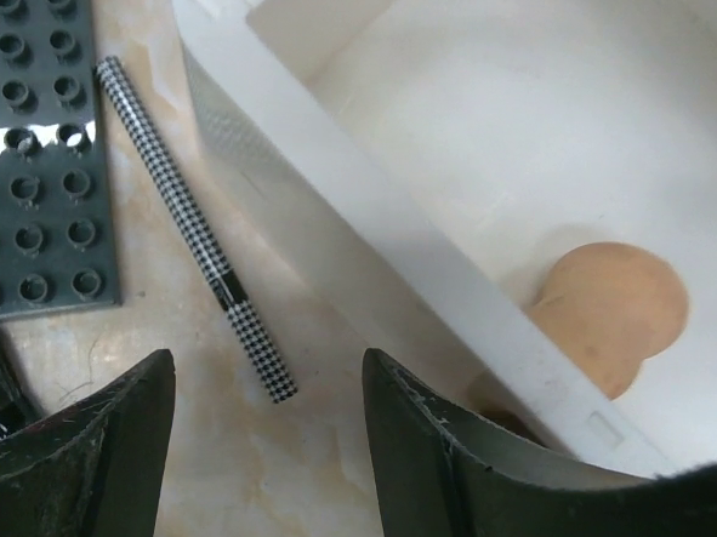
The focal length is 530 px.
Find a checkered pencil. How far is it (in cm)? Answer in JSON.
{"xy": [174, 190], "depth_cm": 17.5}
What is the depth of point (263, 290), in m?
0.181
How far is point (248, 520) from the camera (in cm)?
17.2
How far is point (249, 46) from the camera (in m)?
0.111
